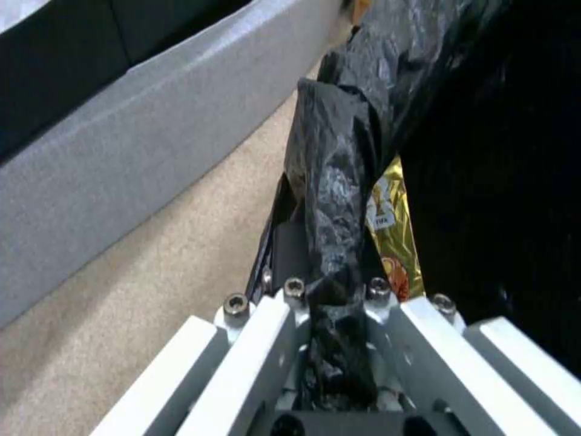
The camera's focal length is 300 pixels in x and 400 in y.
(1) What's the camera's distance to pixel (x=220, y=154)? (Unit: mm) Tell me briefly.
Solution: Pixel (x=220, y=154) lies at roughly 580 mm from the camera.
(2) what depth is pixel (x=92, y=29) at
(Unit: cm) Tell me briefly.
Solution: The depth of pixel (x=92, y=29) is 34.4 cm.
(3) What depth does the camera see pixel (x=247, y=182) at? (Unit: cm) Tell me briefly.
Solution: In camera coordinates, pixel (x=247, y=182) has a depth of 57.0 cm.
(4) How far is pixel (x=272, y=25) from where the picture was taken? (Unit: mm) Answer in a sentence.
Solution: From the viewpoint of this photo, pixel (x=272, y=25) is 552 mm away.
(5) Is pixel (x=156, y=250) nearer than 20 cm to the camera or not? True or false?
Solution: False.
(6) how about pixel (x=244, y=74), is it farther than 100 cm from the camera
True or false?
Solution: False.
